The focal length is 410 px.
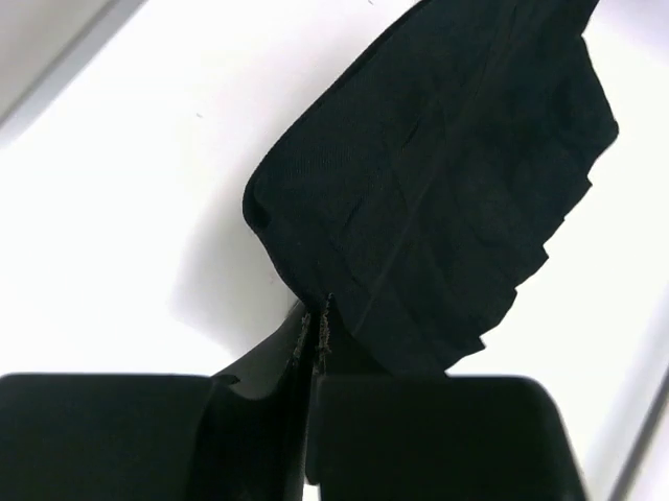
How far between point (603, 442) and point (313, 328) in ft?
1.66

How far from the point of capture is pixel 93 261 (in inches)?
14.24

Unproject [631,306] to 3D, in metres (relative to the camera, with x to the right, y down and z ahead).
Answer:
(0.352, 0.061, 0.480)

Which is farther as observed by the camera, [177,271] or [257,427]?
[177,271]

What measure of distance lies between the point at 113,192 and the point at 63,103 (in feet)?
0.30

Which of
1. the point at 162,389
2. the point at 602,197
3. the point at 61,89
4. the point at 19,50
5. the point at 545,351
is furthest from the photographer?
the point at 602,197

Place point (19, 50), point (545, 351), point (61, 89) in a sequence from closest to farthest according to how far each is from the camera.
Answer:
1. point (19, 50)
2. point (61, 89)
3. point (545, 351)

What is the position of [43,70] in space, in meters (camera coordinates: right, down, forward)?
(-0.261, -0.165, 0.364)

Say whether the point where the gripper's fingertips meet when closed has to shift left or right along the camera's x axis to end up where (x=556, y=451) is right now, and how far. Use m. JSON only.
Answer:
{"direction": "right", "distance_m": 0.023}

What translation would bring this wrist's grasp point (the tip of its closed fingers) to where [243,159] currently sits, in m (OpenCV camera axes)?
(-0.082, -0.109, 0.247)

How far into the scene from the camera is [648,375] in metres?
0.48

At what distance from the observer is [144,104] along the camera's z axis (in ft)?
1.25

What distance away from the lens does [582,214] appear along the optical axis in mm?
476

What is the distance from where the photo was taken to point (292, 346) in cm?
9.6

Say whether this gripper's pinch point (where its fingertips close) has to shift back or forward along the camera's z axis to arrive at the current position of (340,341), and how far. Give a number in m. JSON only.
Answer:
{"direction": "back", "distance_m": 0.051}

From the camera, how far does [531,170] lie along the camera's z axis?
1.286 feet

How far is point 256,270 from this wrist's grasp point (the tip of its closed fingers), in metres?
0.25

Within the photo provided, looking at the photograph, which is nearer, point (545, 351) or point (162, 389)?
point (162, 389)

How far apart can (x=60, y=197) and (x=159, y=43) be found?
0.17 m

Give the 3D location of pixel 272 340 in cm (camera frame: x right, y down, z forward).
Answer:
(-1.5, 2.1, 9.9)

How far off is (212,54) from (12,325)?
30.4cm

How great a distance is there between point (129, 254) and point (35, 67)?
18.1cm

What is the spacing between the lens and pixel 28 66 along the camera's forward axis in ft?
1.14

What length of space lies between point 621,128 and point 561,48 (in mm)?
184

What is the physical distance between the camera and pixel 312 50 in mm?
421

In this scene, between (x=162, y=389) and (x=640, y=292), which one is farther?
(x=640, y=292)

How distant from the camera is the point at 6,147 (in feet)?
1.17
